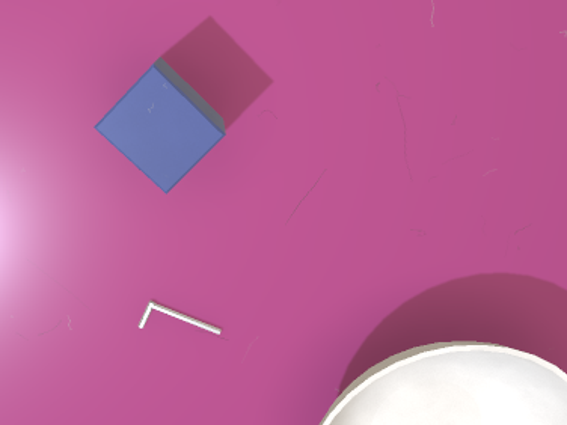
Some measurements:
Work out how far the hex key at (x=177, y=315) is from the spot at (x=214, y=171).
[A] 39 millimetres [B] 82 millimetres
[B]
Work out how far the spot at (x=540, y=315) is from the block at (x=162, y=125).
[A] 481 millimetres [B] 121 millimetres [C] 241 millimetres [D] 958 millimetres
[C]
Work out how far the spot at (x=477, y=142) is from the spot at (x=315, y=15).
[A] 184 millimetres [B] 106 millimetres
[B]
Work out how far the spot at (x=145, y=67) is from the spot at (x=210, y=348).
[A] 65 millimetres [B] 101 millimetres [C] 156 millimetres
[C]
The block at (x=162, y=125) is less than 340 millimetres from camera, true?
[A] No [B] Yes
[B]
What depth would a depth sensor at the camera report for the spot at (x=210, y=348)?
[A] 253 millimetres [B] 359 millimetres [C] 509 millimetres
[B]
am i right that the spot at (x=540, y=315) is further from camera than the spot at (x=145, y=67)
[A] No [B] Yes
[B]
